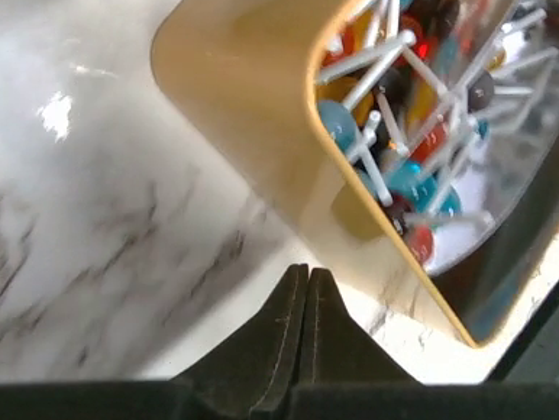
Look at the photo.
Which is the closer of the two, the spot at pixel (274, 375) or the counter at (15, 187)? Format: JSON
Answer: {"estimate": "spot at pixel (274, 375)"}
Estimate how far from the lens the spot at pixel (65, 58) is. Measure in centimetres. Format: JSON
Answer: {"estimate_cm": 11.4}
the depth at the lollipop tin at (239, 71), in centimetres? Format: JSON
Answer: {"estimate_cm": 10.0}
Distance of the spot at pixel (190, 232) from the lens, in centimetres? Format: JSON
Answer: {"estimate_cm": 14.4}
